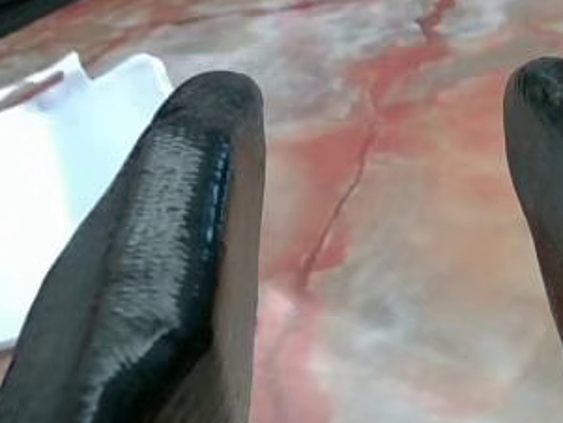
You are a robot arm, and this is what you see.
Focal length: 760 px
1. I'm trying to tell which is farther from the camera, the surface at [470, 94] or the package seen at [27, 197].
surface at [470, 94]
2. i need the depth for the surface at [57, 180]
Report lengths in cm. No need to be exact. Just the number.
29
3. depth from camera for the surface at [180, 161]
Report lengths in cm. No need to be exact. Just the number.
7
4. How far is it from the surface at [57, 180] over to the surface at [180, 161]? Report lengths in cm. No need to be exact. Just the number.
23
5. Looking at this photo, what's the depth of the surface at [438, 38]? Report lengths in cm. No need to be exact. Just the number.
41
